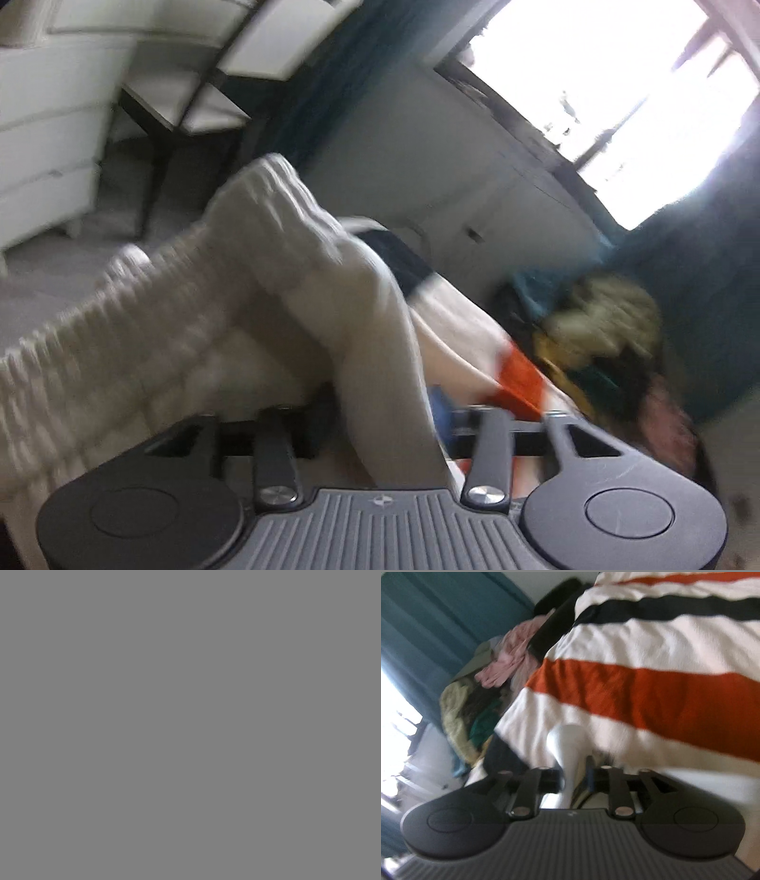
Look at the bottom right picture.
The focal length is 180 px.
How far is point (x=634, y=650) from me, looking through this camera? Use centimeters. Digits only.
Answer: 22.6
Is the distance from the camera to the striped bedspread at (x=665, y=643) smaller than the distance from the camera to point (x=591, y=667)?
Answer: Yep.
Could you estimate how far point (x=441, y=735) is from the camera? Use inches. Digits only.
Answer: 45.5
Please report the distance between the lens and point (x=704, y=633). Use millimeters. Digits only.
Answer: 154
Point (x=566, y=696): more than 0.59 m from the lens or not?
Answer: Nope.
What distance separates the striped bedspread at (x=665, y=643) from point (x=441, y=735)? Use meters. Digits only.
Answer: 1.566
